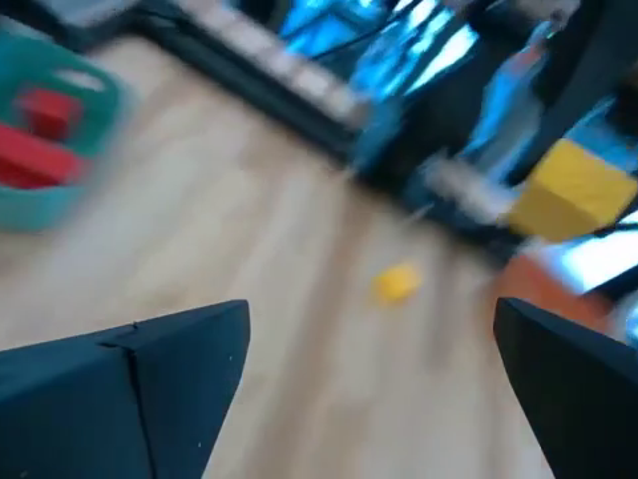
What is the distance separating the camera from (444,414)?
413 mm

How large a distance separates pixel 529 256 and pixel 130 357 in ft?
1.898

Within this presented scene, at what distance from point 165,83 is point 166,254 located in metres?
0.234

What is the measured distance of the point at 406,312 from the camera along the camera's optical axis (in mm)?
471

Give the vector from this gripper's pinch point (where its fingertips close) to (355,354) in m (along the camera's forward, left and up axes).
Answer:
(0.296, -0.021, -0.088)

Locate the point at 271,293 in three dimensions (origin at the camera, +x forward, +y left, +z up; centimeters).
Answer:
(40.1, 4.3, -5.0)

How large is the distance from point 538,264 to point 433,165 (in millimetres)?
207

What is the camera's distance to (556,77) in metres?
0.169

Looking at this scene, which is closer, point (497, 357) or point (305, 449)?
point (305, 449)

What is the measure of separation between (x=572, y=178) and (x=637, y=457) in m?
0.091

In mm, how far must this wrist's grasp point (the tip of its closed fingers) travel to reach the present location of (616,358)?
53

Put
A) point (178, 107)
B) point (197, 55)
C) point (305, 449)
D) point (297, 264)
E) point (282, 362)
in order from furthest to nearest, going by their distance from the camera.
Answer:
1. point (197, 55)
2. point (178, 107)
3. point (297, 264)
4. point (282, 362)
5. point (305, 449)

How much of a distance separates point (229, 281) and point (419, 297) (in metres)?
0.225

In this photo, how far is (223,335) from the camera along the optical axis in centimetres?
8.9

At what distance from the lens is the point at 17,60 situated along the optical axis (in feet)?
1.181

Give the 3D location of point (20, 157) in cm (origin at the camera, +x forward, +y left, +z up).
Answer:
(32.3, 22.0, 6.0)

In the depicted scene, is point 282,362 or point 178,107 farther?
point 178,107

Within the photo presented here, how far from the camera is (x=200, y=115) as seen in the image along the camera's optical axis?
1.624 ft

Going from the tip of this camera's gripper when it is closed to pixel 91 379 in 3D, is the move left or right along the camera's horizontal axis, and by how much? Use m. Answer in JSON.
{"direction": "left", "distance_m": 0.042}

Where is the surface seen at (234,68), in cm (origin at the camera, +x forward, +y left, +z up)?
(56.0, 10.9, 22.0)

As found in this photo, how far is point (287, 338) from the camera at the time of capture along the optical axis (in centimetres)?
38.0

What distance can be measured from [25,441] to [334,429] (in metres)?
0.340

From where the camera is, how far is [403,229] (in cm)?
55.5

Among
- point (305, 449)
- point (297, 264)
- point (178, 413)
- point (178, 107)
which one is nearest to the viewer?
point (178, 413)

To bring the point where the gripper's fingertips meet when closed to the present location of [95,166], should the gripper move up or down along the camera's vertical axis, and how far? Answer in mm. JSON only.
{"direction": "up", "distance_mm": 85}

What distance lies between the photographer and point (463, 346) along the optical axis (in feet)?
1.577

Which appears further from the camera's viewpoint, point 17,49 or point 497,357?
point 497,357
